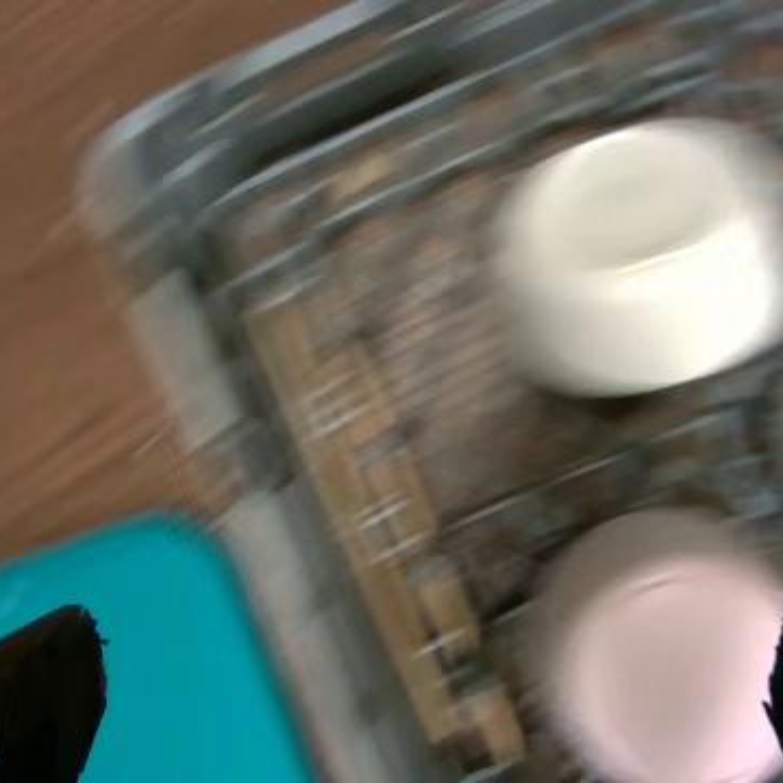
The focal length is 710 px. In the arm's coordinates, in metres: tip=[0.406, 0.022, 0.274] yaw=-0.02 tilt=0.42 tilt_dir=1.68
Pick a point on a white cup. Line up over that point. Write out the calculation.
White cup: at (655, 281)
Spot straight below the gripper: (468, 452)
Gap right in the image ≈ 0.068 m
Gap up in the image ≈ 0.071 m
Image right, in the arm's axes = (cos(yaw), sin(yaw)) = (cos(-0.02), sin(-0.02)) = (1.000, -0.020)
Image up, in the arm's axes = (-sin(yaw), cos(yaw)) = (0.020, 1.000)
Move = gap right × image right + gap up × image up = 0.068 × (1.000, -0.020) + 0.071 × (0.020, 1.000) = (0.069, 0.070) m
New position = tip + move = (0.406, 0.022) + (0.069, 0.070) = (0.475, 0.092) m
Length of the move = √(0.069² + 0.070²) = 0.098 m
Lined up before moving (within 0.02 m)? 0.098 ≥ 0.02, so no
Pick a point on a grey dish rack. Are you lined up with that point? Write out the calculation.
Grey dish rack: at (299, 181)
Spot straight below the gripper: (468, 452)
Gap right in the image ≈ -0.089 m
Gap up in the image ≈ 0.141 m
Image right, in the arm's axes = (cos(yaw), sin(yaw)) = (cos(-0.02), sin(-0.02)) = (1.000, -0.020)
Image up, in the arm's axes = (-sin(yaw), cos(yaw)) = (0.020, 1.000)
Move = gap right × image right + gap up × image up = -0.089 × (1.000, -0.020) + 0.141 × (0.020, 1.000) = (-0.086, 0.143) m
New position = tip + move = (0.406, 0.022) + (-0.086, 0.143) = (0.320, 0.165) m
Length of the move = √((-0.086)² + 0.143²) = 0.167 m
Lined up (within 0.02 m)? 0.167 ≥ 0.02, so no
